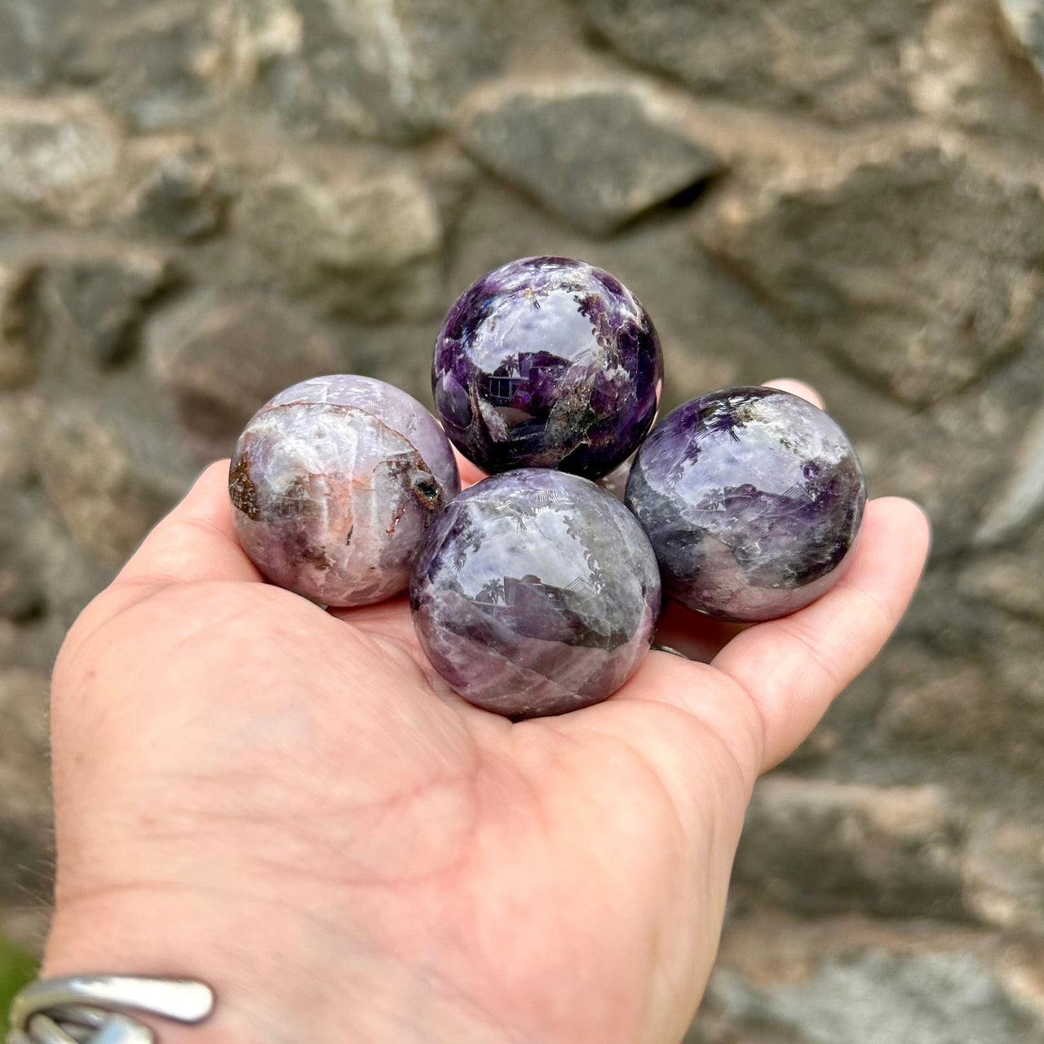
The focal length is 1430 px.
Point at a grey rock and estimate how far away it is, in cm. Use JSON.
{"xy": [589, 152], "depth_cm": 93.5}
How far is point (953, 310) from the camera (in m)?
0.90
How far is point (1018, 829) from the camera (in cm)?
97.2
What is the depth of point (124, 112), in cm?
98.0
